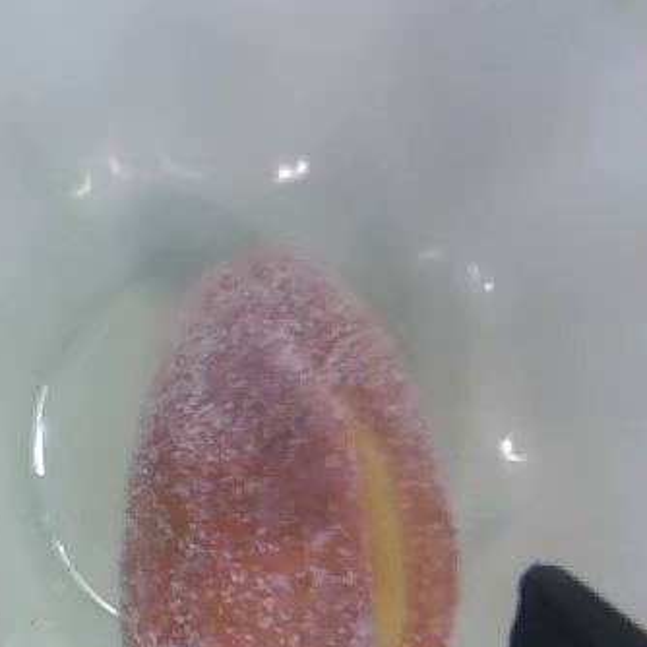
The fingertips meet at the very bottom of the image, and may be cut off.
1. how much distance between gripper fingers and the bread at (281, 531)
1.7 in
